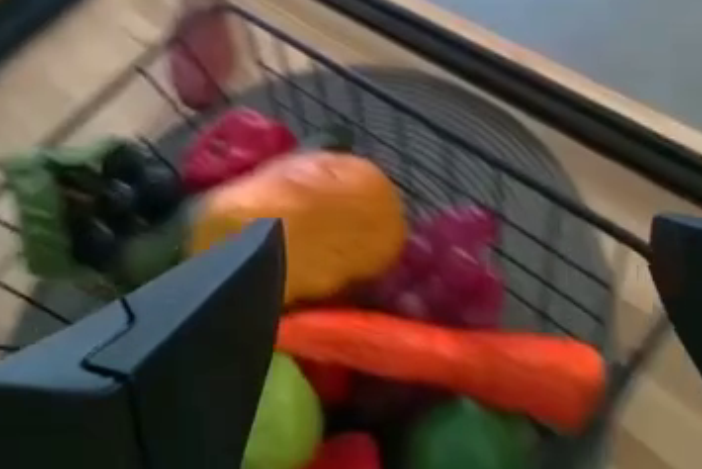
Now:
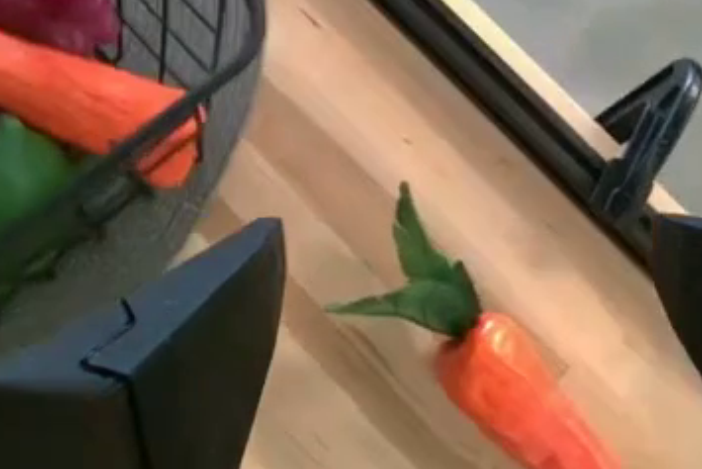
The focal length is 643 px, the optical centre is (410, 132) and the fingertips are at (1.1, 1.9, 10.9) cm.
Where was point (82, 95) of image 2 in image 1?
[516, 369]
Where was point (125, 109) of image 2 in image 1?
[550, 373]
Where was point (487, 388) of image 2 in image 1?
out of view
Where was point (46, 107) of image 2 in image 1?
[491, 384]
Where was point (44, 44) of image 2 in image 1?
[472, 329]
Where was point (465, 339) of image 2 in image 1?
out of view
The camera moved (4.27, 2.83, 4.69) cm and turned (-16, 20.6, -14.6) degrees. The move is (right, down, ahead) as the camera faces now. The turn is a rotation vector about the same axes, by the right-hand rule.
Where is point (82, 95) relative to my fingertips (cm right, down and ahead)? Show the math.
In image 1: (516, 369)
Lens distortion: small
Corrected for the turn = (516, 369) rotated by (16, -20.6, 14.6) degrees = (245, 171)
Disparity in x = 245 - 82 = 163 px
Pixels from centre = 245 - 410 = -165 px
Depth = (focal length × move right - pixels from centre × move ahead) / disparity = (643 × 4.27 - (-165) × 4.69) / 163 = (2745.61 - (-773.85)) / 163 = 3519.46 / 163 = 21.6 cm
Right of the camera ≈ -11.2 cm
Down from the camera ≈ -1.2 cm
From the fingertips = (right, down, depth) - fingertips = (-11.2, -1.2, 21.6) - (1.1, 1.9, 10.9) = (-12.3, -3.1, 10.7) cm
Would the fingertips close on that exact spot? no
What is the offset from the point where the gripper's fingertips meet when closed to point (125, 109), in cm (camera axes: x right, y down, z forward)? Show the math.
In image 1: (550, 373)
Lens distortion: small
Corrected for the turn = (550, 373) rotated by (16, -20.6, 14.6) degrees = (276, 180)
Disparity in x = 276 - 125 = 151 px
Pixels from centre = 276 - 410 = -134 px
Depth = (focal length × move right - pixels from centre × move ahead) / disparity = (643 × 4.27 - (-134) × 4.69) / 151 = (2745.61 - (-628.46)) / 151 = 3374.07 / 151 = 22.3 cm
Right of the camera = (x - centre x) × depth / focal length = (125 - 410) × 22.3 / 643 = -9.9 cm
Down from the camera = (y - centre y) × depth / focal length = (109 - 132) × 22.3 / 643 = -0.8 cm
From the fingertips = (right, down, depth) - fingertips = (-9.9, -0.8, 22.3) - (1.1, 1.9, 10.9) = (-11.0, -2.7, 11.4) cm
Would the fingertips close on that exact spot? no
